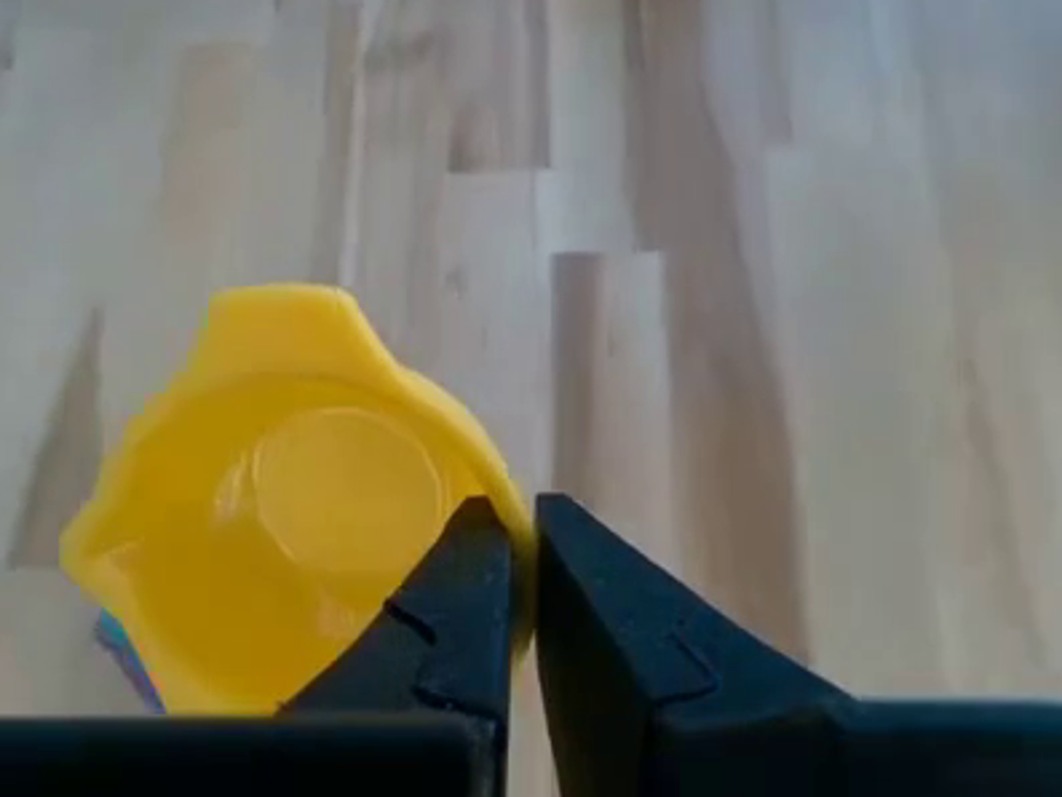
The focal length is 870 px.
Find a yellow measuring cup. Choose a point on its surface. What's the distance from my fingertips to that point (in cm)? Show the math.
Where the fingertips would meet: pixel (521, 534), depth ≈ 10.9 cm
Yellow measuring cup: pixel (300, 461), depth ≈ 11.7 cm
Forward = object depth − fingertip depth = 11.7 − 10.9 = 0.8 cm
Right of the fingertips ≈ -2.9 cm
Down from the fingertips ≈ -0.8 cm
Straight-line distance = √(forward² + right² + down²) = √(0.8² + (-2.9)² + (-0.8)²) = 3.1 cm
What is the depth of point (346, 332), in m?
0.102
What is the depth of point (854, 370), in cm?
32.5
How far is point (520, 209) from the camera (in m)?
0.365
